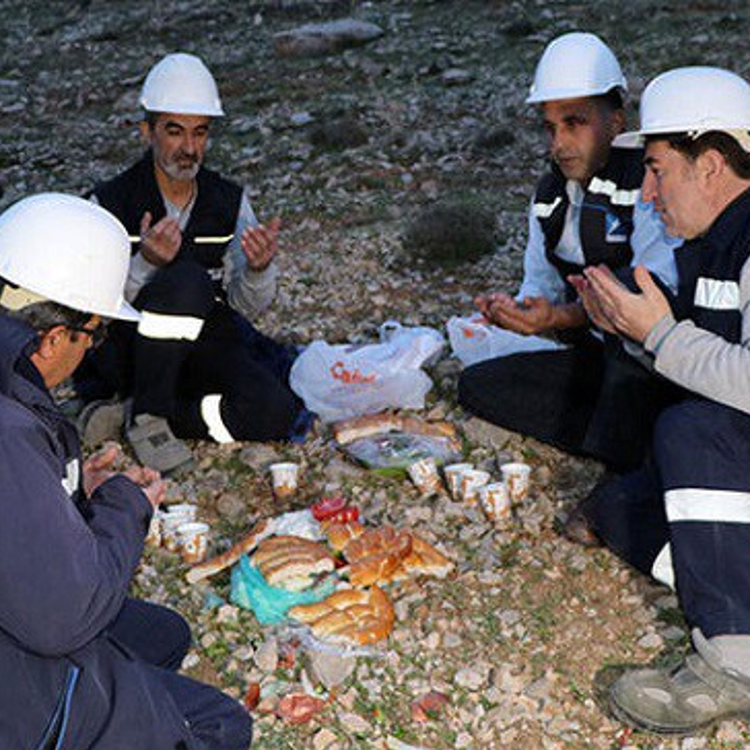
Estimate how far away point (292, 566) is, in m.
4.74
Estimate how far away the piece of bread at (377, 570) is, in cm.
471.9
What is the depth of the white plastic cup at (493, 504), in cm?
512.3
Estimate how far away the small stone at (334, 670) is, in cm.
425.8
